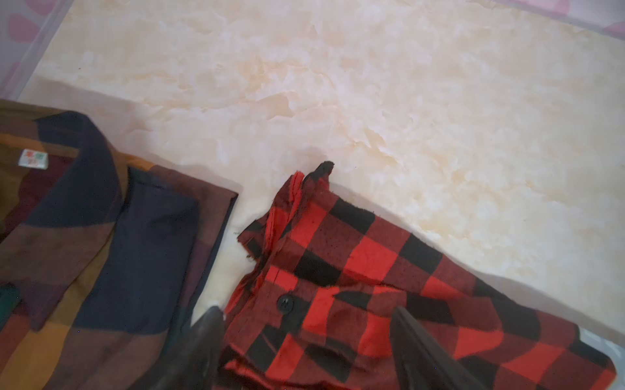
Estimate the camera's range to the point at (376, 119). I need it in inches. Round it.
Its depth is about 10 in.

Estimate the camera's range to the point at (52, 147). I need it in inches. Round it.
Its depth is about 7 in.

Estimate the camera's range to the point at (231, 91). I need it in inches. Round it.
Its depth is about 10 in.

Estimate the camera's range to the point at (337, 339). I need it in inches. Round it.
Its depth is about 7 in.

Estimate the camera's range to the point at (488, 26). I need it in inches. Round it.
Its depth is about 11 in.

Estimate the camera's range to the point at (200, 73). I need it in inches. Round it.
Its depth is about 10 in.

